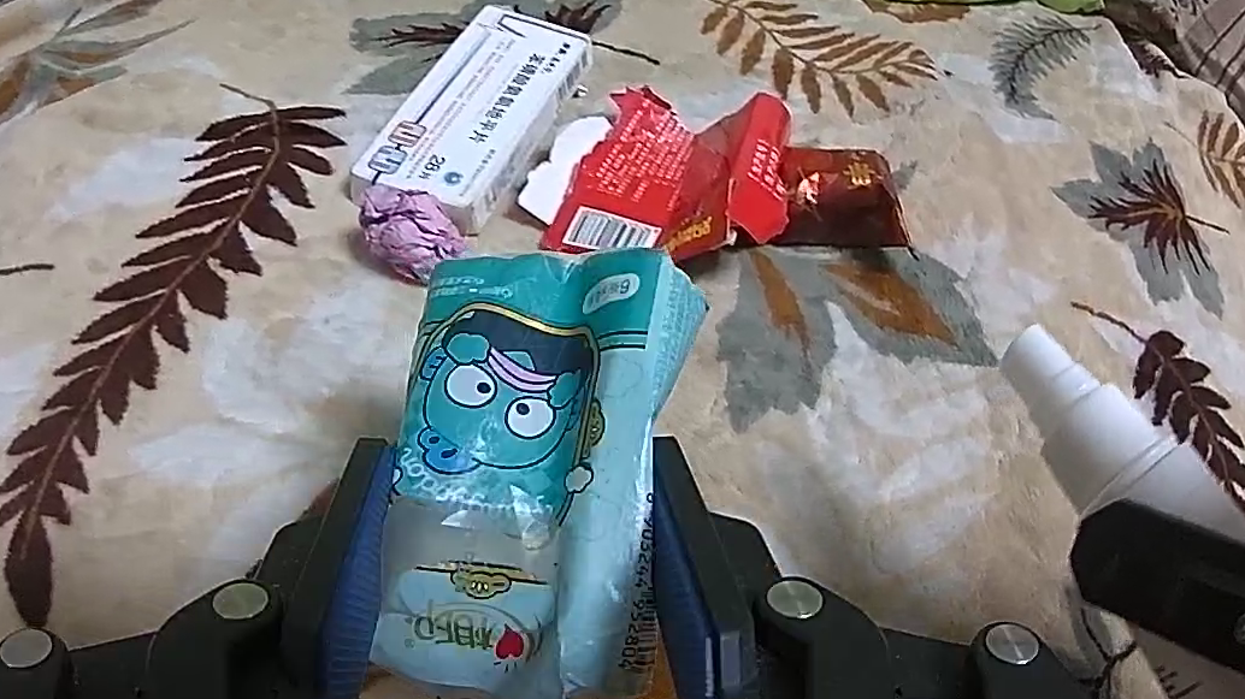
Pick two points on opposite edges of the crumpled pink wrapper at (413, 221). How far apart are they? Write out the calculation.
True size ~ 2.9 cm
Edges: (368, 254), (440, 203)
Apparent size = sqrt((440 - 368)**2 + (254 - 203)**2) = 88 px
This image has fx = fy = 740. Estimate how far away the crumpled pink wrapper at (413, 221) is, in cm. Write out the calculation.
Depth = focal length * true size / apparent size = 740 * 2.9 / 88 = 24.4 cm
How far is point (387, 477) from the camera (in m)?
0.111
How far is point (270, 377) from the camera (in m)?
0.206
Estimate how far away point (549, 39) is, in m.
0.304
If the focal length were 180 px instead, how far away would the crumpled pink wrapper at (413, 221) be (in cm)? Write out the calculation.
Depth = focal length * true size / apparent size = 180 * 2.9 / 88 = 5.9 cm
